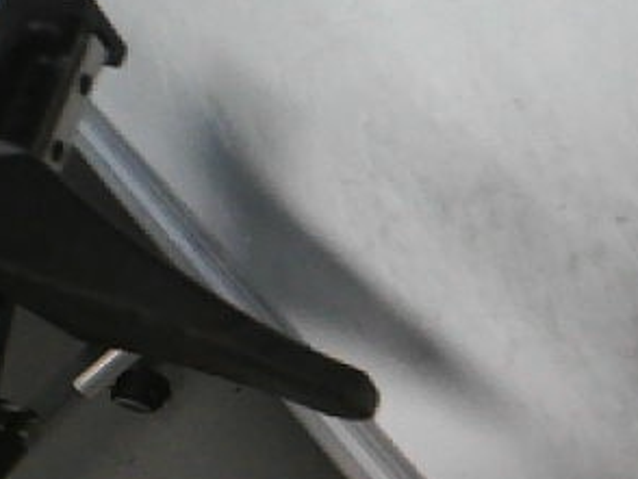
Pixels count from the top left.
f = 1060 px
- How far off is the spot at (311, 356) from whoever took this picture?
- 178 mm
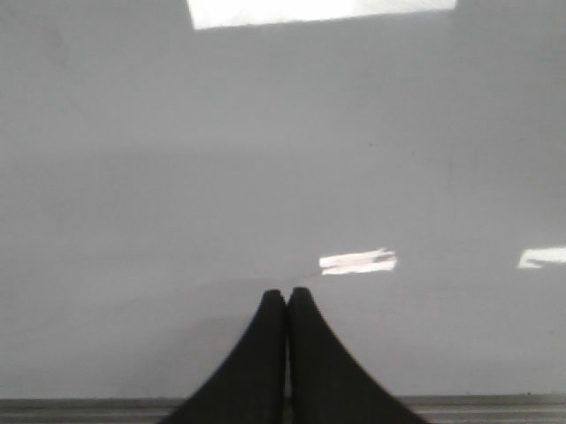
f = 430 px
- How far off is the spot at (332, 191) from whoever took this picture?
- 148 mm
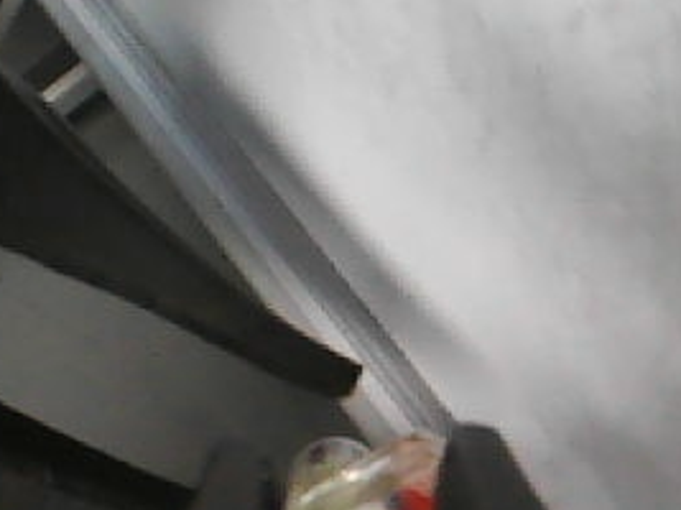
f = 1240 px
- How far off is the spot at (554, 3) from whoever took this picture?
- 193 mm
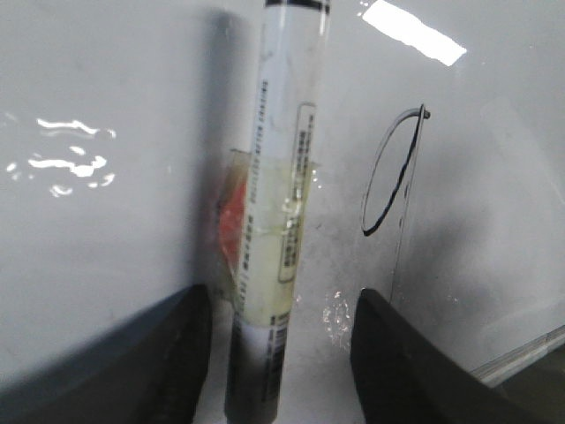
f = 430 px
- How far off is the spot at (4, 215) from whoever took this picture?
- 90 mm
